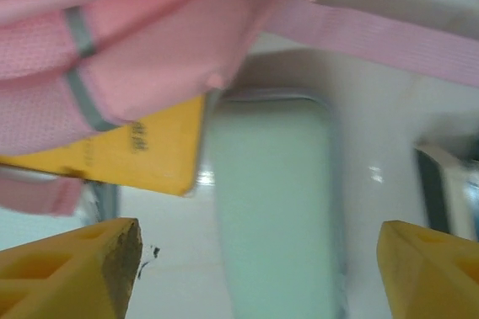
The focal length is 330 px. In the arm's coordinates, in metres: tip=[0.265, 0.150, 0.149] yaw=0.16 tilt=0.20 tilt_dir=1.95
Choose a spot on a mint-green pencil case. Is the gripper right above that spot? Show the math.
Mint-green pencil case: at (277, 201)
Spot straight below the gripper: (266, 135)
Error right in the picture ≈ 0.007 m
Error up in the picture ≈ -0.041 m
Picture right, in the arm's axes = (cos(yaw), sin(yaw)) = (cos(0.16), sin(0.16)) = (0.987, 0.159)
Picture up, in the arm's axes = (-sin(yaw), cos(yaw)) = (-0.159, 0.987)
Move = error right · picture right + error up · picture up = 0.007 · (0.987, 0.159) + (-0.041) · (-0.159, 0.987) = (0.013, -0.039) m
Goal = tip + move = (0.265, 0.150) + (0.013, -0.039) = (0.278, 0.111) m
Length of the move = √(0.013² + (-0.039)²) = 0.041 m
Lined up (within 0.02 m)? 0.041 ≥ 0.02, so no
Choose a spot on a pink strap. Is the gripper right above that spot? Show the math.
Pink strap: at (408, 45)
Spot straight below the gripper: (266, 135)
Error right in the picture ≈ 0.087 m
Error up in the picture ≈ 0.046 m
Picture right, in the arm's axes = (cos(yaw), sin(yaw)) = (cos(0.16), sin(0.16)) = (0.987, 0.159)
Picture up, in the arm's axes = (-sin(yaw), cos(yaw)) = (-0.159, 0.987)
Move = error right · picture right + error up · picture up = 0.087 · (0.987, 0.159) + 0.046 · (-0.159, 0.987) = (0.079, 0.059) m
Goal = tip + move = (0.265, 0.150) + (0.079, 0.059) = (0.344, 0.209) m
Length of the move = √(0.079² + 0.059²) = 0.099 m
Lined up (within 0.02 m)? 0.099 ≥ 0.02, so no
